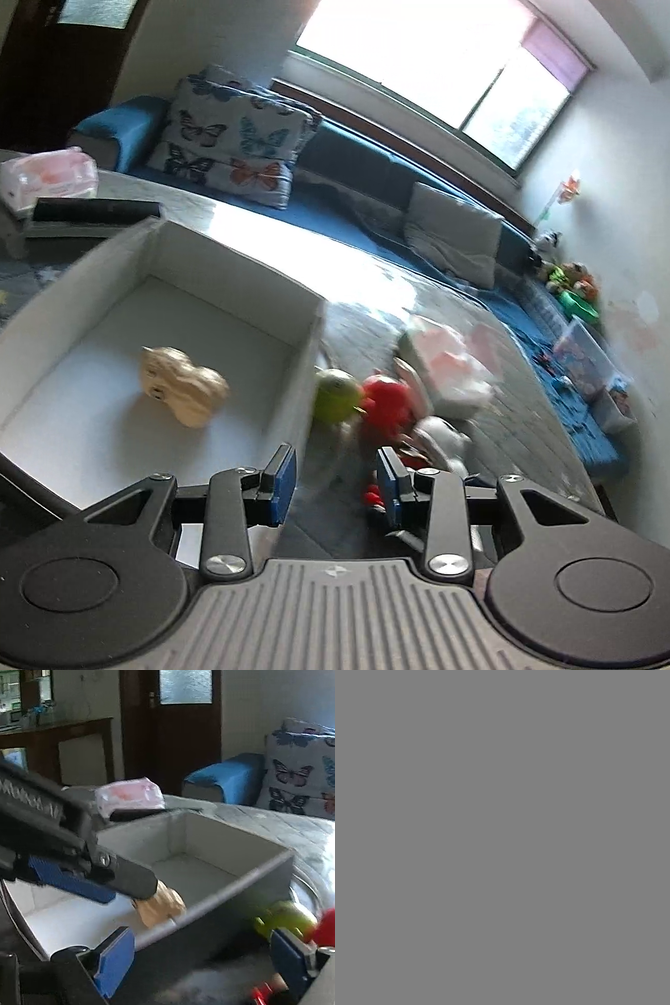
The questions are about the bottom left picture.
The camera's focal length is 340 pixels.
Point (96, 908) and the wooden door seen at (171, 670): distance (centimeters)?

The distance is about 253.6cm.

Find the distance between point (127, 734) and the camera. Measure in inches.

It's 101.1in away.

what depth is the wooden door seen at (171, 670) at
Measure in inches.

Approximately 97.8in.

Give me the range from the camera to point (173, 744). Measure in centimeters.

Roughly 252.5cm.

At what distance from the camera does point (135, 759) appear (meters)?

2.676m or so.

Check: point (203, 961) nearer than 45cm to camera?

Yes.

